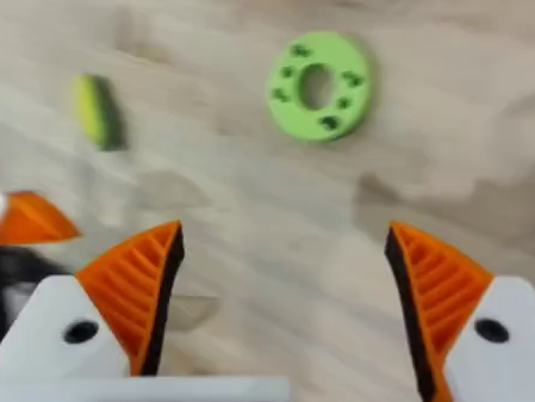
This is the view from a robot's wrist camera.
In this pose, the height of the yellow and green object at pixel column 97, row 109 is 3.0 centimeters.
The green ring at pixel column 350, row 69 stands 2.0 centimeters high.
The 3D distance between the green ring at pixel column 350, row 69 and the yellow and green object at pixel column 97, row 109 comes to 27.3 centimeters.
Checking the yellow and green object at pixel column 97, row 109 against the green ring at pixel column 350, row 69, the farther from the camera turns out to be the yellow and green object.
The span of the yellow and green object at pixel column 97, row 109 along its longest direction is 8.0 centimeters.
